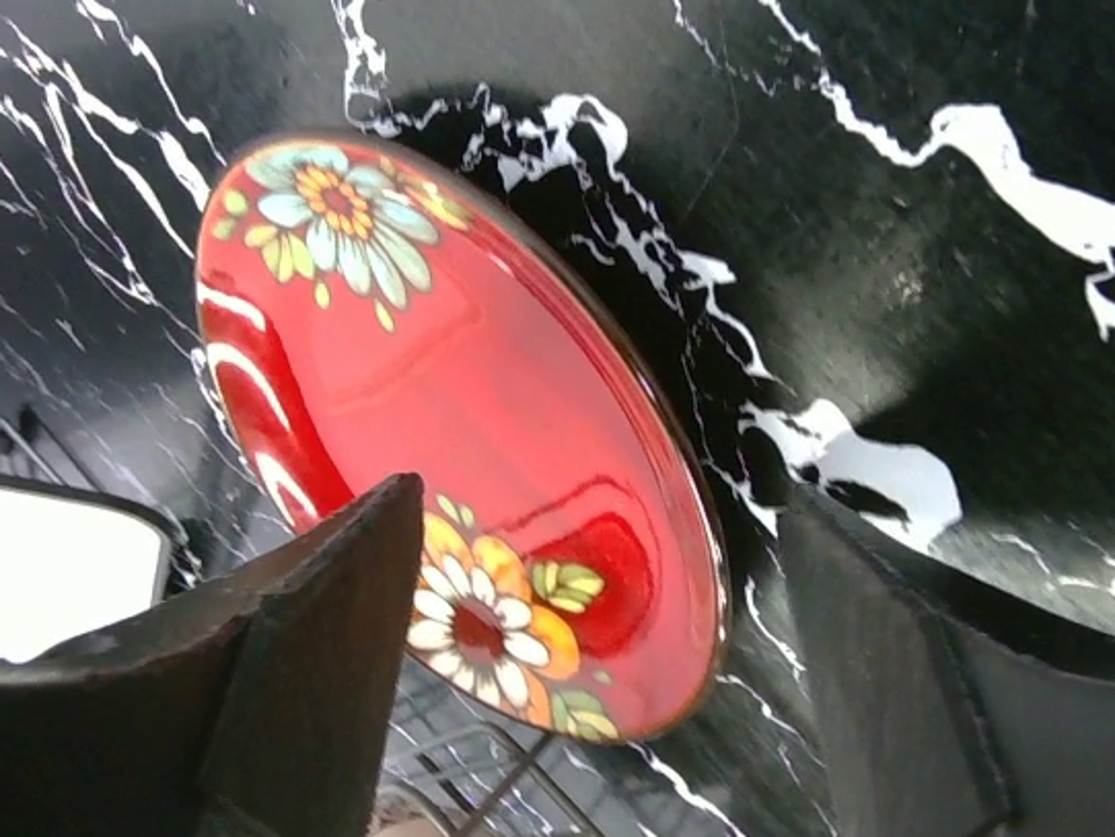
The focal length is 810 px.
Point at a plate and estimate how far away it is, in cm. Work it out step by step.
Location: (393, 325)
Endpoints: (222, 180), (706, 688)
Size in pixels = sqrt((706 - 222)^2 + (688 - 180)^2) = 702 px
True size: about 14.8 cm
Distance from the camera = focal length * true size / size in pixels = 810 * 14.8 / 702 = 17.1 cm
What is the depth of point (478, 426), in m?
0.183
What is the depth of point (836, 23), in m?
0.107
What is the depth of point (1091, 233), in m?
0.101
